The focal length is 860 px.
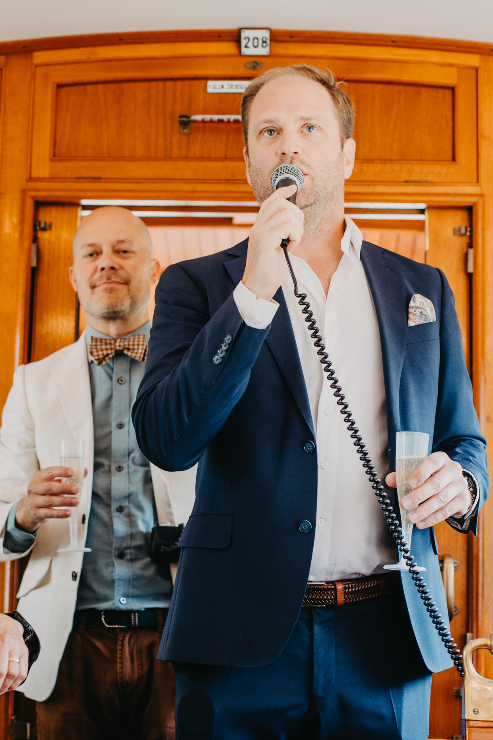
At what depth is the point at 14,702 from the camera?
9.03ft

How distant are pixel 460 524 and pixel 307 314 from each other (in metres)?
0.48

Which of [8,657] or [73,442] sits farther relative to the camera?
[73,442]

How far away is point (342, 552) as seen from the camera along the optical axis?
152 cm

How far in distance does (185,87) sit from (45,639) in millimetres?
1945

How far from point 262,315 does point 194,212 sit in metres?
1.81

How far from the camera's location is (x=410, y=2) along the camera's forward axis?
2.89m

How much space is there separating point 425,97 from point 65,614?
2.15 metres

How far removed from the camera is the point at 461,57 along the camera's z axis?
124 inches

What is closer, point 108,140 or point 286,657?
point 286,657

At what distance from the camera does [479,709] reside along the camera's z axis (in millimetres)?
1566

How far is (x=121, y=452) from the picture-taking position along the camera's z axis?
2538mm

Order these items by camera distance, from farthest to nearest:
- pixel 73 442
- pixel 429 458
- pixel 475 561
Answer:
pixel 475 561, pixel 73 442, pixel 429 458

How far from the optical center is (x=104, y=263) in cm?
274

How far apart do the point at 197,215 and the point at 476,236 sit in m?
1.00

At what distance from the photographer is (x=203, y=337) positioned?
144 cm

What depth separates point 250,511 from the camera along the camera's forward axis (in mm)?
1491

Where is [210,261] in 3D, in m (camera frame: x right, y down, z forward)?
(-0.07, -0.21, 1.72)

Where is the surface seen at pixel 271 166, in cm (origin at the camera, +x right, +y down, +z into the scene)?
(5, -39, 169)

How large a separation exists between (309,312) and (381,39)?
75.6 inches

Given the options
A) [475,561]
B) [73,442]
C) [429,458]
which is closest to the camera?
[429,458]

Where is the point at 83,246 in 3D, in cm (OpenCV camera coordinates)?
(-53, -40, 279)

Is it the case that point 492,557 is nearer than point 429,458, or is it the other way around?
point 429,458
